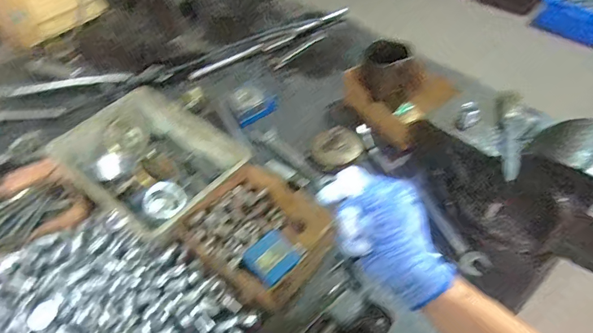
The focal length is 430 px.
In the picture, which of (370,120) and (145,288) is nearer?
(145,288)

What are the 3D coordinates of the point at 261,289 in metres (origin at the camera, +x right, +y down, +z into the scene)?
(-0.041, 0.143, 0.494)

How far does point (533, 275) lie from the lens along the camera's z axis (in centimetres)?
55.6

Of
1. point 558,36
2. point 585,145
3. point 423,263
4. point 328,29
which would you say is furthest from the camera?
point 558,36

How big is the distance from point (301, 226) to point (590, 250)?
0.34 meters

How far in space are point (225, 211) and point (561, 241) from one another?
0.42m

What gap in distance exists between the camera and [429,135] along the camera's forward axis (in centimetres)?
55.9

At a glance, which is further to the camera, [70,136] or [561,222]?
[70,136]

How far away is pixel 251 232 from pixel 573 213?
15.03 inches

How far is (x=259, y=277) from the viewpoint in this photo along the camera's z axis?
1.648 feet

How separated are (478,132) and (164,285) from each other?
1.387 ft

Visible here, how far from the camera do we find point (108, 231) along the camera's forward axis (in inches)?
20.99

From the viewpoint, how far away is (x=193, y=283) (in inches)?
20.50

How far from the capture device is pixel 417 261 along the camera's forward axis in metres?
0.36

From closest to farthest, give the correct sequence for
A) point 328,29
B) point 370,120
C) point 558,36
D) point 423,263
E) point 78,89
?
point 423,263 < point 370,120 < point 78,89 < point 328,29 < point 558,36

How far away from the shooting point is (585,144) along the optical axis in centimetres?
45.9

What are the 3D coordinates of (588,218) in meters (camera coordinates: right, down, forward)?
(0.326, 0.058, 0.476)

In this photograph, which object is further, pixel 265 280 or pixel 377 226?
pixel 265 280

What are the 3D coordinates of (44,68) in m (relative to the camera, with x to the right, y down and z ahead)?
(-0.496, -0.194, 0.840)

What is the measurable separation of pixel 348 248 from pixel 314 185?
9.26 inches

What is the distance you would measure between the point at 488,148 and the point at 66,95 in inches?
28.27

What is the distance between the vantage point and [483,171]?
52.3 centimetres

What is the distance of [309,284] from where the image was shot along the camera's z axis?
0.50 meters
